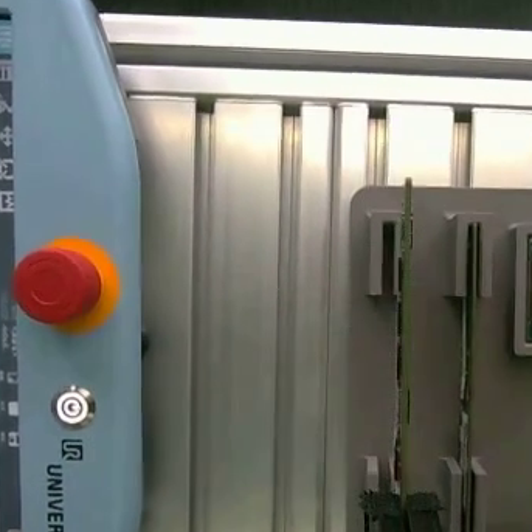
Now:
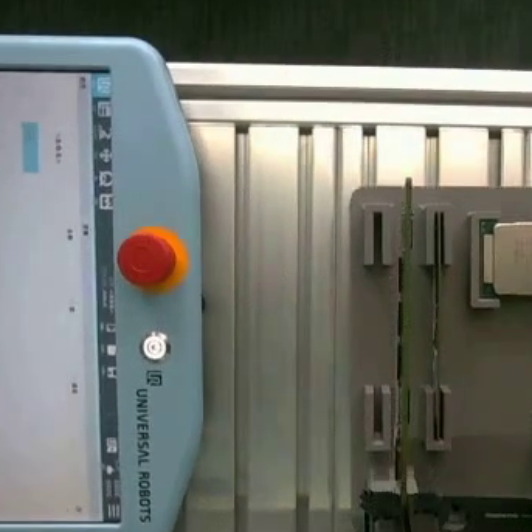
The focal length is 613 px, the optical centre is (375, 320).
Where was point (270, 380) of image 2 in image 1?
[239, 446]
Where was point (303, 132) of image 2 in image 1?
[288, 112]
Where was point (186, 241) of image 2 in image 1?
[119, 259]
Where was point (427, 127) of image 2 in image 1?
[456, 108]
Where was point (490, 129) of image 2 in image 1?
out of view
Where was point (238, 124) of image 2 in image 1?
[200, 99]
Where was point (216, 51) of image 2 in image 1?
hidden
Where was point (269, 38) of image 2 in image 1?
hidden
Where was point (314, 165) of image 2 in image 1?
[302, 156]
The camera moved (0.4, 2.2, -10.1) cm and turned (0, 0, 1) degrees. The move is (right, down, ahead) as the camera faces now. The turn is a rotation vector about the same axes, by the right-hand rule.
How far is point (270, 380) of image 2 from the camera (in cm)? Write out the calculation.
Same point in image 1: (239, 446)
Lens distortion: small
Corrected for the turn = (239, 446) rotated by (0, 0, -1) degrees = (241, 448)
Parallax in y = 448 - 380 = 68 px
Pixels from centre = 448 - 320 = 128 px
Depth = (focal length * move down - pixels from centre * move ahead) / parallax = (613 * 2.2 - 128 * (-10.1)) / 68 = (1348.6 - (-1292.8)) / 68 = 2641.4 / 68 = 38.8 cm
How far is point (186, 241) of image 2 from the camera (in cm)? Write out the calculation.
Same point in image 1: (119, 259)
Lens distortion: small
Corrected for the turn = (119, 259) rotated by (0, 0, -1) degrees = (118, 263)
Parallax in x = 118 - 186 = -68 px
Pixels from centre = 118 - 375 = -257 px
Depth = (focal length * move right - pixels from centre * move ahead) / parallax = (613 * 0.4 - (-257) * (-10.1)) / (-68) = (245.2 - 2595.7) / (-68) = -2350.5 / (-68) = 34.6 cm
